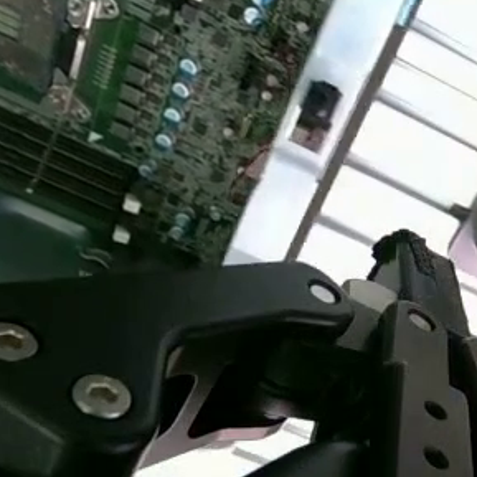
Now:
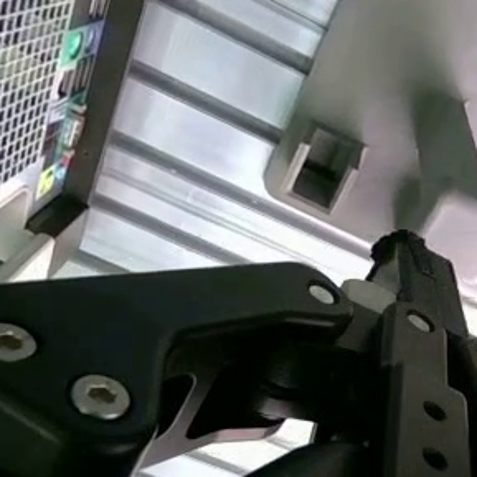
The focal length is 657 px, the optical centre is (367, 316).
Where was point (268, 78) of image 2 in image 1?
[460, 165]
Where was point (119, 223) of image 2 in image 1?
hidden
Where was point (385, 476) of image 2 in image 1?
on the gripper
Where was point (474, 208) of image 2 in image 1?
out of view
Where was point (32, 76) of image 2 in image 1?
hidden
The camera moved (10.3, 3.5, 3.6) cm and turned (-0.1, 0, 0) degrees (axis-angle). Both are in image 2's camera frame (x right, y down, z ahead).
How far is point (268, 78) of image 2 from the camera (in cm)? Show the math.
Match in image 1: (460, 165)
Lens distortion: small
Without the rotation = (460, 165) rotated by (0.1, 0, 0) degrees = (460, 164)
Disparity in x = 460 − 268 = 192 px
Pixels from centre = 460 − 367 = 93 px
Depth = (focal length × move right − pixels from centre × move ahead) / disparity = (657 × 10.3 − 93 × 3.6) / 192 = (6767.1 − 334.8) / 192 = 6432.3 / 192 = 33.5 cm
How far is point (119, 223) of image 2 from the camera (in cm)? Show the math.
Match in image 1: hidden, so can't triangulate
Depth by eye ≈ 37.6 cm
